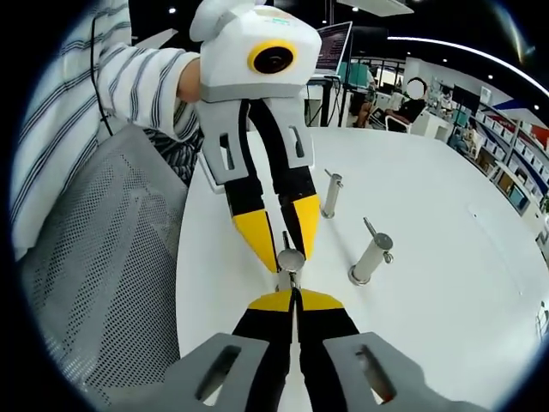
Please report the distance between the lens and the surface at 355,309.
6.0 inches
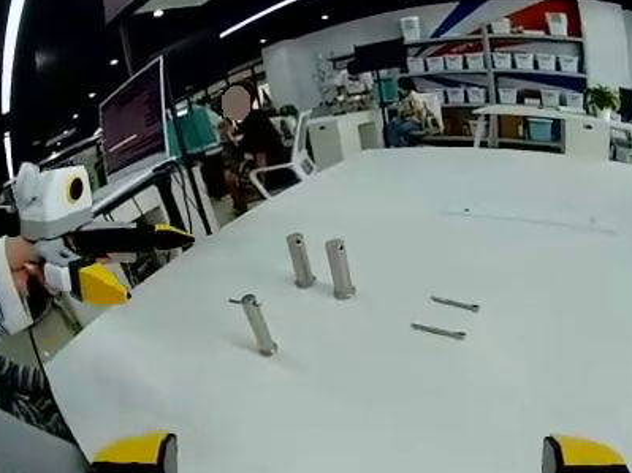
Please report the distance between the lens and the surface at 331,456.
7.4 inches
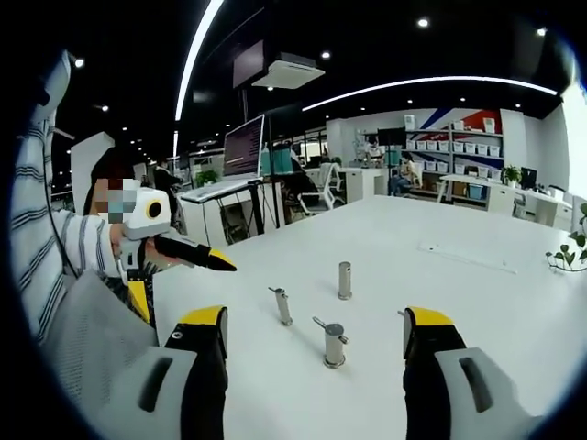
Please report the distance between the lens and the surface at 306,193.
86.5 inches
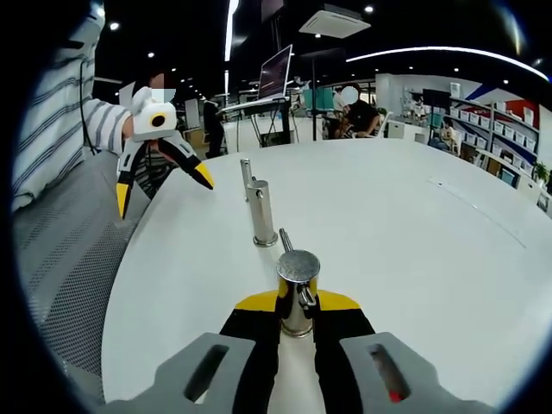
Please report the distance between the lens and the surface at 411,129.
100.9 inches
